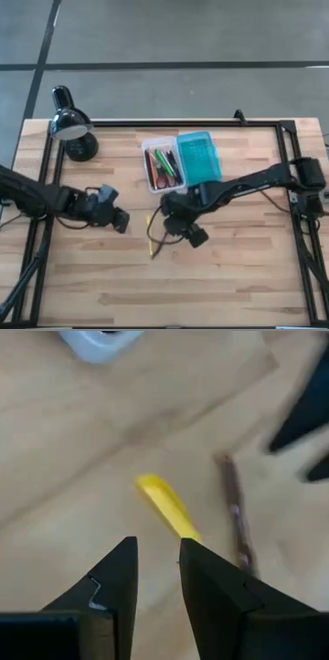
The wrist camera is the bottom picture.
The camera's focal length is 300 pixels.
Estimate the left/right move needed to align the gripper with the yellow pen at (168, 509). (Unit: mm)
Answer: 17 to the right
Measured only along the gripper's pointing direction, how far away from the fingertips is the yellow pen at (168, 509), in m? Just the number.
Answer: 0.109
